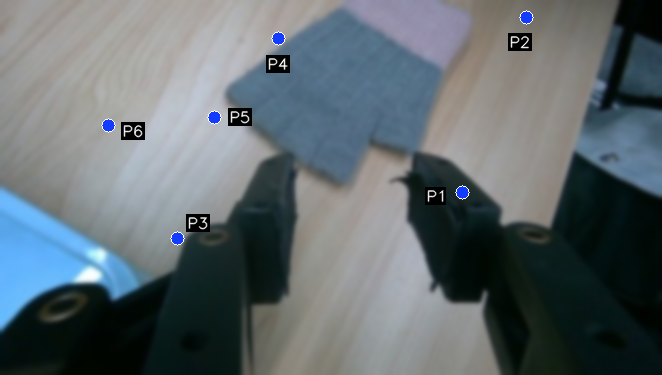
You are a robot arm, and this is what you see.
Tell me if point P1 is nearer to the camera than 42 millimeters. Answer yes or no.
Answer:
No.
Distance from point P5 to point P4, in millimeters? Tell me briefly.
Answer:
Best guess: 73 millimeters.
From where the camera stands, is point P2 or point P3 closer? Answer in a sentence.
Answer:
Point P3 is the nearer one.
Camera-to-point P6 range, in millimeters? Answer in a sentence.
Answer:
Its depth is about 193 millimeters.
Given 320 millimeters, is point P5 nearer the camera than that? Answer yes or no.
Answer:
Yes.
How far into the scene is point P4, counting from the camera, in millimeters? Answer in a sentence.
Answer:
It's 228 millimeters away.
